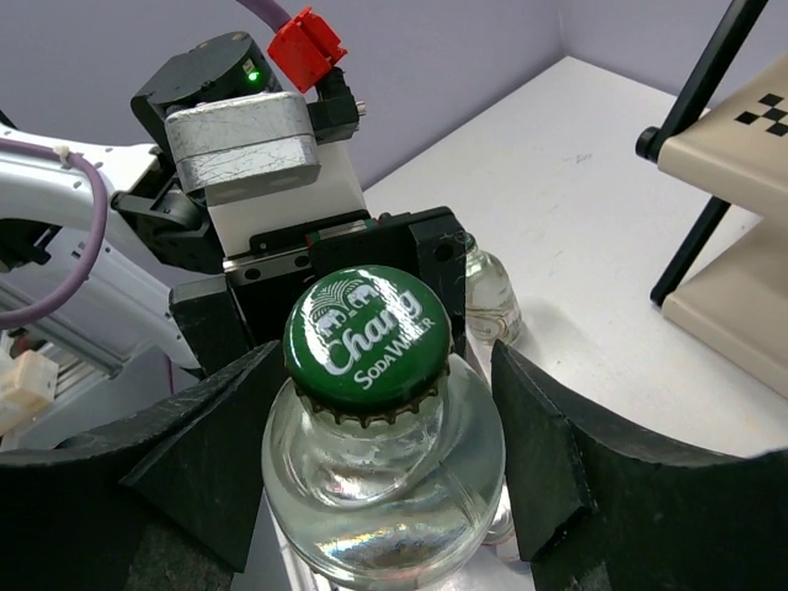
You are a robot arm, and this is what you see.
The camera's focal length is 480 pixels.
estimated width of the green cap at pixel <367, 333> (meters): 0.04
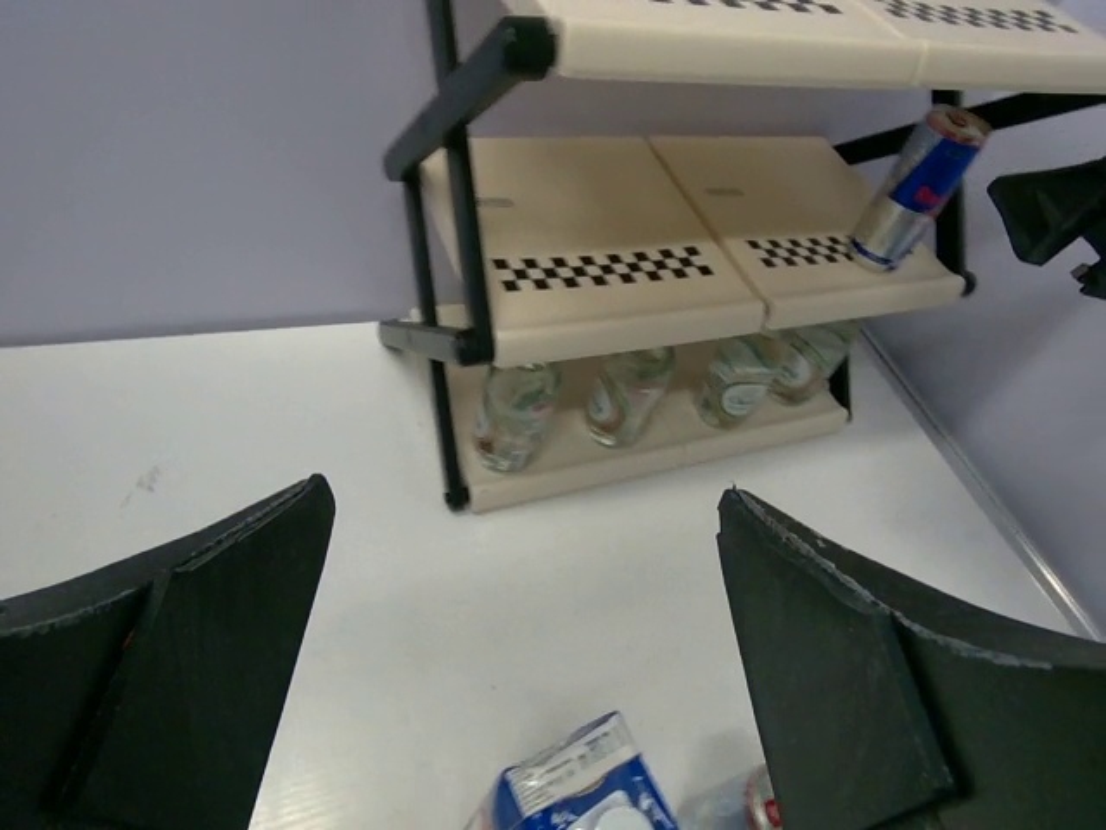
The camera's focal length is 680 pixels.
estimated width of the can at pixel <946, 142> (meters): 0.05
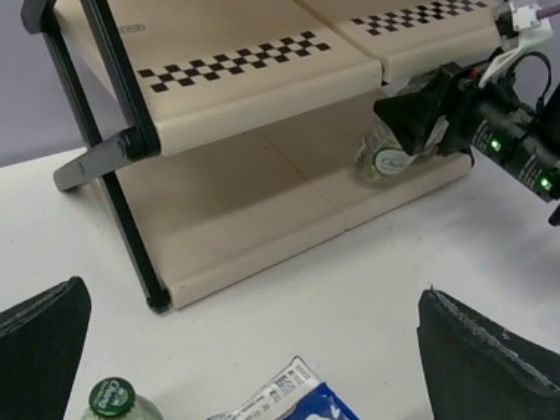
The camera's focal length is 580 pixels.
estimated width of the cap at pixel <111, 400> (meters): 0.03
